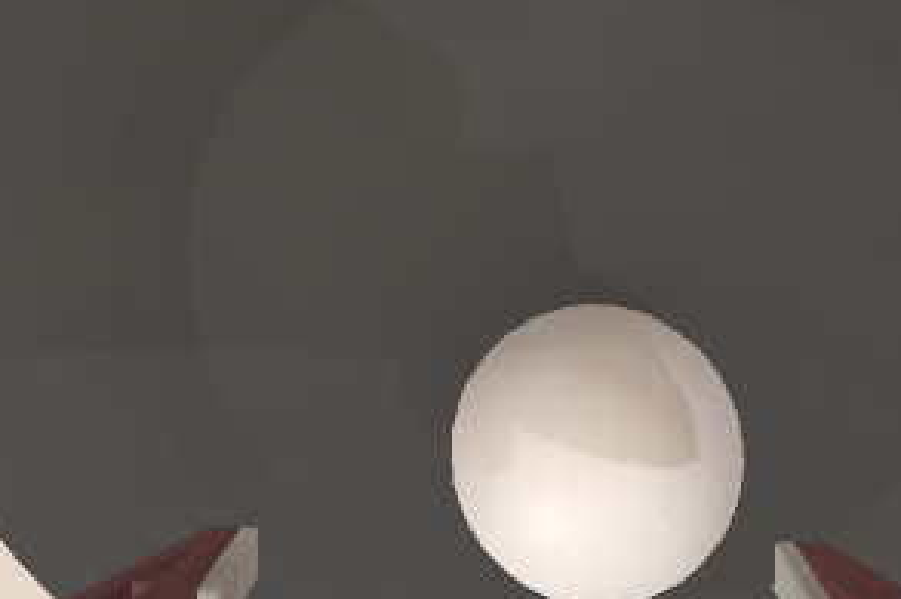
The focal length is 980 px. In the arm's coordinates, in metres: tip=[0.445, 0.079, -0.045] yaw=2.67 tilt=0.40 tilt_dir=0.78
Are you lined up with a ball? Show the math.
Ball: at (598, 456)
Where the gripper would land: (546, 392)
Error right in the image: about 0.009 m
Error up in the image: about -0.004 m
Image right, in the arm's axes = (cos(yaw), sin(yaw)) = (cos(2.67), sin(2.67)) = (-0.891, 0.454)
Image up, in the arm's axes = (-sin(yaw), cos(yaw)) = (-0.454, -0.891)
Move = error right * image right + error up * image up = 0.009 * (-0.891, 0.454) + (-0.004) * (-0.454, -0.891) = (-0.006, 0.008) m
Target = tip + move = (0.445, 0.079) + (-0.006, 0.008) = (0.439, 0.087) m
Distance to move = sqrt((-0.006)^2 + 0.008^2) = 0.010 m
Lined up (within 0.02 m)? 0.010 < 0.02, so yes
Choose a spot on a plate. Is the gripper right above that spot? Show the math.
Plate: at (665, 66)
Where the gripper would land: (546, 392)
Error right in the image: about 0.014 m
Error up in the image: about 0.040 m
Image right, in the arm's axes = (cos(yaw), sin(yaw)) = (cos(2.67), sin(2.67)) = (-0.891, 0.454)
Image up, in the arm's axes = (-sin(yaw), cos(yaw)) = (-0.454, -0.891)
Move = error right * image right + error up * image up = 0.014 * (-0.891, 0.454) + 0.040 * (-0.454, -0.891) = (-0.031, -0.029) m
Target = tip + move = (0.445, 0.079) + (-0.031, -0.029) = (0.414, 0.050) m
Distance to move = sqrt((-0.031)^2 + (-0.029)^2) = 0.042 m
Lined up (within 0.02 m)? 0.042 >= 0.02, so no
